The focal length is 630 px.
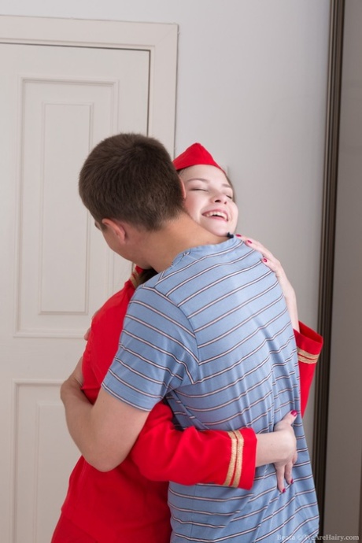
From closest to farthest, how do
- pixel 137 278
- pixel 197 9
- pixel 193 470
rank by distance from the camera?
pixel 193 470 < pixel 137 278 < pixel 197 9

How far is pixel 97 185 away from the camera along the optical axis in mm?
1046

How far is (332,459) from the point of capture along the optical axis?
2.36 m

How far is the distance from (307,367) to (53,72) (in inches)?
66.8

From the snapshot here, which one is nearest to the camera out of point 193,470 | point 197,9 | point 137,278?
point 193,470

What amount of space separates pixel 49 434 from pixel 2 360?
34cm

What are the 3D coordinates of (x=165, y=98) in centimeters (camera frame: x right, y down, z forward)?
(-6, -67, 242)

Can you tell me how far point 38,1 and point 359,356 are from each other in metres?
1.75

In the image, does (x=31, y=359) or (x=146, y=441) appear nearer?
(x=146, y=441)

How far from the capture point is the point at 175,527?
108 centimetres

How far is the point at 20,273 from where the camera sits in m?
2.45

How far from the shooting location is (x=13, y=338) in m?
2.45

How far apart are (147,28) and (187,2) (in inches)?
7.5

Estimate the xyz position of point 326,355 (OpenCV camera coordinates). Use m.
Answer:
(0.56, 0.33, 2.43)

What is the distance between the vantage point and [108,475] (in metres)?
1.14

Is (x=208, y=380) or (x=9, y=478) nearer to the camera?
(x=208, y=380)

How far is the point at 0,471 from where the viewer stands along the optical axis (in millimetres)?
2451

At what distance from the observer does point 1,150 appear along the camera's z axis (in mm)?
2416

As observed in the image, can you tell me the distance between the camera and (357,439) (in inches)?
80.8

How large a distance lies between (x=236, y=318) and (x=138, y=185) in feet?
0.89

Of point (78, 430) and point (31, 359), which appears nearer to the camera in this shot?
point (78, 430)

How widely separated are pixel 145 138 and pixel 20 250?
1.47 meters

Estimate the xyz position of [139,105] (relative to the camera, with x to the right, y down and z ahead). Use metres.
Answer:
(-0.16, -0.65, 2.44)
